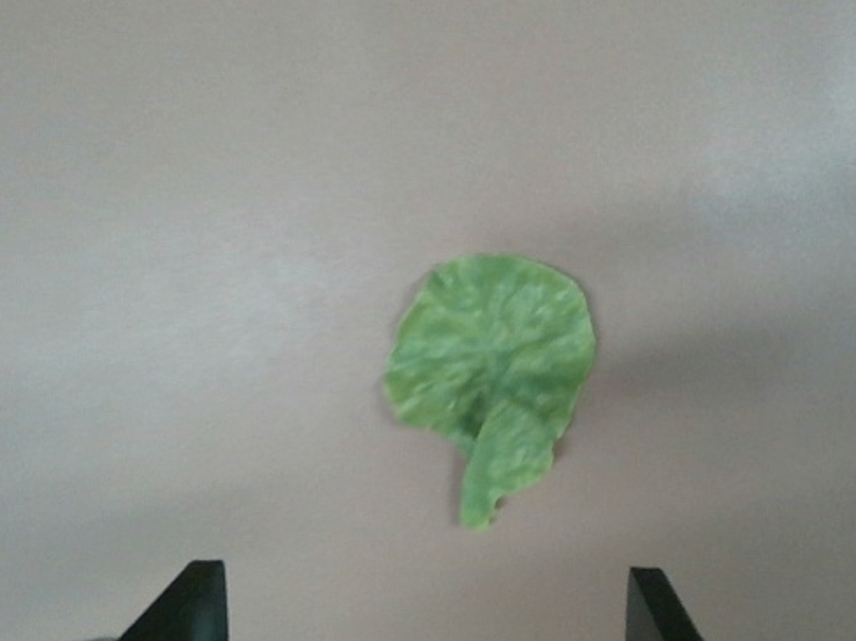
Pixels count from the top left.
1. Give the distance from the end effector fingertips to the crinkled green lettuce. Report lengths in inches.
8.2
